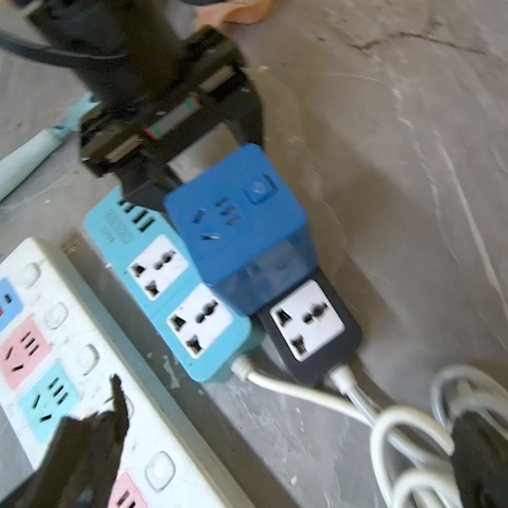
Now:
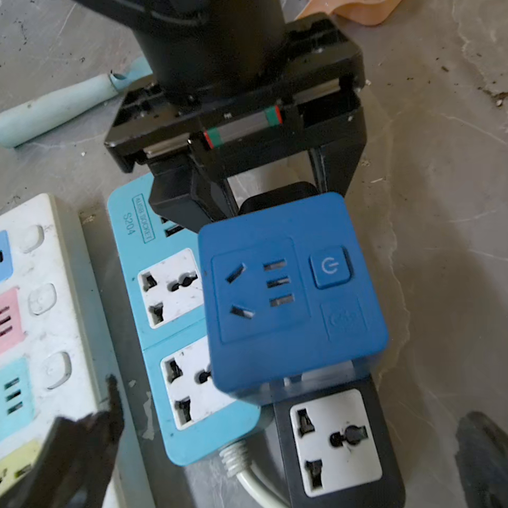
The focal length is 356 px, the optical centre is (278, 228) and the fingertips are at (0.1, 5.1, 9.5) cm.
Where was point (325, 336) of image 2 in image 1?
[265, 229]
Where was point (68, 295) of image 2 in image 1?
[77, 304]
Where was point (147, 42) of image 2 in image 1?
[90, 80]
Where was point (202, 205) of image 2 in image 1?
[162, 186]
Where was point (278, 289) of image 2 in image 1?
[229, 214]
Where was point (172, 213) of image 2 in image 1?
[141, 199]
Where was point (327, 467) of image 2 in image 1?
[307, 337]
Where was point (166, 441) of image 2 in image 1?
[189, 371]
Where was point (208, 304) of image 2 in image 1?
[187, 243]
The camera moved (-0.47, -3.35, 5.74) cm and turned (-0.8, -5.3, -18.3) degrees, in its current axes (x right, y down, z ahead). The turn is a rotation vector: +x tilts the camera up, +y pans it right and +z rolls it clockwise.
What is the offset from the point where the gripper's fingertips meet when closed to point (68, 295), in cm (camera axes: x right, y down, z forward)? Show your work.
Match in image 1: (77, 304)
Lens distortion: small
With the camera's turn undone = (77, 304) rotated by (0.8, 5.3, 18.3) degrees = (106, 237)
Shift in y = 237 − 295 = -58 px
Pixels from centre = 237 − 228 = 9 px
Depth = (focal length × move down − pixels from centre × move ahead) / shift = (356 × (-3.35) − 9 × 5.74) / (-58) = (-1192.6 − 51.66) / (-58) = -1244.26 / (-58) = 21.5 cm
Right of the camera ≈ -12.8 cm
Down from the camera ≈ 3.8 cm
From the fingertips = (right, down, depth) − fingertips = (-12.8, 3.8, 21.5) − (0.1, 5.1, 9.5) = (-12.9, -1.3, 12.0) cm
Between the fingers? no
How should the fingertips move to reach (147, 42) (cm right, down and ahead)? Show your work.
Match in image 1: (90, 80)
Lens distortion: small, but non-square pixels can throw off triangulation
Estimated depth ≈ 12.5 cm
Right of the camera ≈ -4.7 cm
Down from the camera ≈ -6.1 cm
From the fingertips = (right, down, depth) − fingertips = (-4.7, -6.1, 12.5) − (0.1, 5.1, 9.5) = (-4.8, -11.2, 3.0) cm
Between the fingers? no
